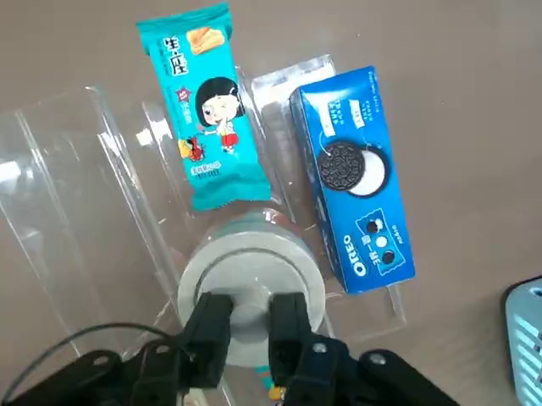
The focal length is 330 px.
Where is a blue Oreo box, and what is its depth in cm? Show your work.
Position in the image: (337, 112)
Endpoints: (330, 78), (377, 287)
Size in the image = √((377 - 330)² + (287 - 78)²) = 214 px
Physical size ≈ 17.2 cm
Distance = focal length · physical size / size in the image = 330 · 17.2 / 214 = 26.5 cm
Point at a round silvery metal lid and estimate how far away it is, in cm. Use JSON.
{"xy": [251, 264], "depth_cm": 16.0}
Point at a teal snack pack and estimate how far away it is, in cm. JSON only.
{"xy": [187, 46], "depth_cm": 19.4}
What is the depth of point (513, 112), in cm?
34.4
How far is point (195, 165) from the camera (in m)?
0.206
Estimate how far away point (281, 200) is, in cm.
33.8
